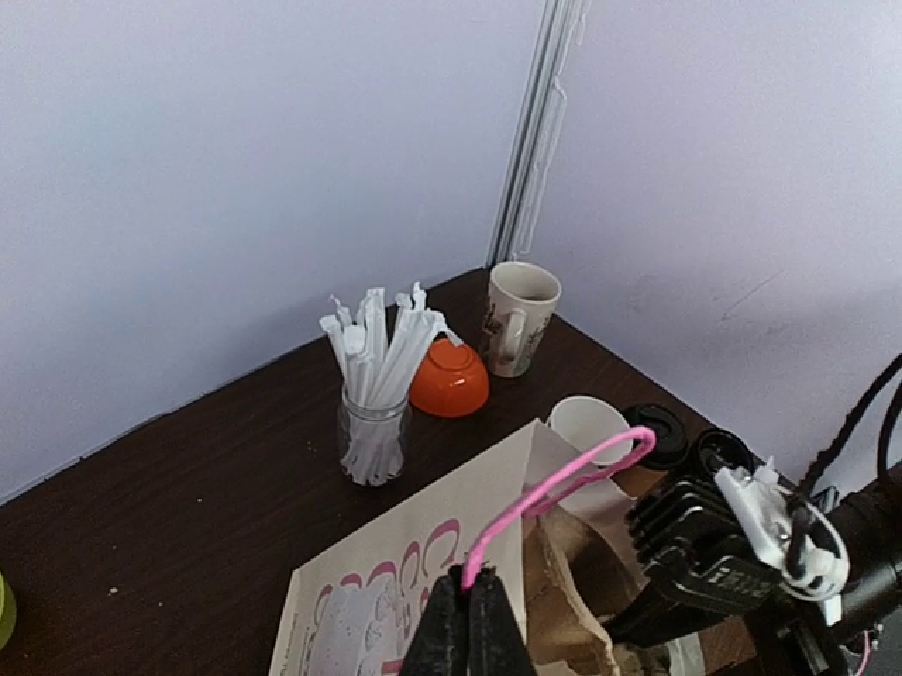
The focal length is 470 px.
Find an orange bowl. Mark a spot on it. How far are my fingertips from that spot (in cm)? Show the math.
Where the fingertips would meet: at (469, 593), depth ~ 9.3 cm
Orange bowl: at (448, 387), depth ~ 57.2 cm
Ahead = object depth - fingertip depth = 57.2 - 9.3 = 47.9 cm
Right of the fingertips ~ -2.0 cm
Down from the fingertips ~ -0.8 cm
Straight-line distance = sqrt(ahead**2 + right**2 + down**2) = sqrt(47.9**2 + (-2.0)**2 + (-0.8)**2) = 47.9 cm
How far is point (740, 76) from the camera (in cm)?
47.9
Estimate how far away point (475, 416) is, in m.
0.596
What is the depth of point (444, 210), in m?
0.717
